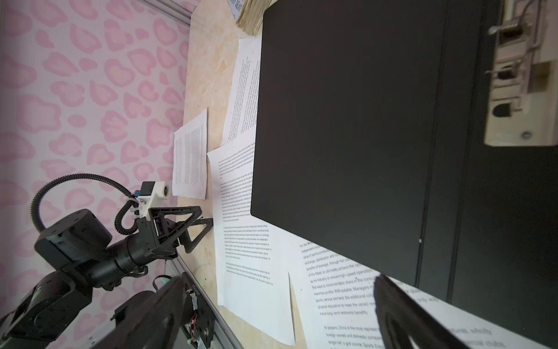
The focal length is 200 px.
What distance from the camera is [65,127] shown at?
52.8 cm

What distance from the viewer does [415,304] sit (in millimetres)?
73

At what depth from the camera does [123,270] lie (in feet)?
1.090

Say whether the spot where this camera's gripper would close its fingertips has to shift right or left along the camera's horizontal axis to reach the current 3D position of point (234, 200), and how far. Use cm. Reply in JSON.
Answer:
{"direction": "left", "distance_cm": 8.1}

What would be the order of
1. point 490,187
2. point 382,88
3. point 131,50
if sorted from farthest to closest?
point 131,50 > point 382,88 > point 490,187

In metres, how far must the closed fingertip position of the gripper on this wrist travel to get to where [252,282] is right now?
0.252

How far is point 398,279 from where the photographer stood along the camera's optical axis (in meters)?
0.162

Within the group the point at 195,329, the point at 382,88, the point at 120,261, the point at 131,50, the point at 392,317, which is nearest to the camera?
the point at 392,317

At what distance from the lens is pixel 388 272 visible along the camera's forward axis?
16.8 cm

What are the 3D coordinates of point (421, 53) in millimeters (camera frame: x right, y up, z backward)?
(116, 91, -156)

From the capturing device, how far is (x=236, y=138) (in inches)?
14.67

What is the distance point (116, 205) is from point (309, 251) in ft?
2.195

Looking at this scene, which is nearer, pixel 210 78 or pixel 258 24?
pixel 258 24

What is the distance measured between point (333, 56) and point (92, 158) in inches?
27.61

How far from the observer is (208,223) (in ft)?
1.406

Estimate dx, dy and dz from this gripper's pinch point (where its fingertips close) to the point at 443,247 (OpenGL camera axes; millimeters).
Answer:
(122, 1, -47)

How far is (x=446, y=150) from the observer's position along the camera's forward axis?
0.468 feet

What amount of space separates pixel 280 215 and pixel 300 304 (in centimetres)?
10.3

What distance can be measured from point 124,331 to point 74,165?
28.14 inches

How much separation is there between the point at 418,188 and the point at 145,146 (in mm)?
748

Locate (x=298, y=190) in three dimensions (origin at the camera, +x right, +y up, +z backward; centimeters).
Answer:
(2.7, -1.8, -24.9)

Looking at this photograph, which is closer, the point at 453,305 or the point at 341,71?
the point at 453,305

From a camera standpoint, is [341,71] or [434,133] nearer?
[434,133]

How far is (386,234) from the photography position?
17.0 cm

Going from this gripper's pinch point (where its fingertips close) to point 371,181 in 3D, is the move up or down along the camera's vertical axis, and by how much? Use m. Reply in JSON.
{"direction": "up", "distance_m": 0.045}

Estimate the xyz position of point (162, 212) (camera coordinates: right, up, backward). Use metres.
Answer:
(-0.192, -0.058, -0.327)

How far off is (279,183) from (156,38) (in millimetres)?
682
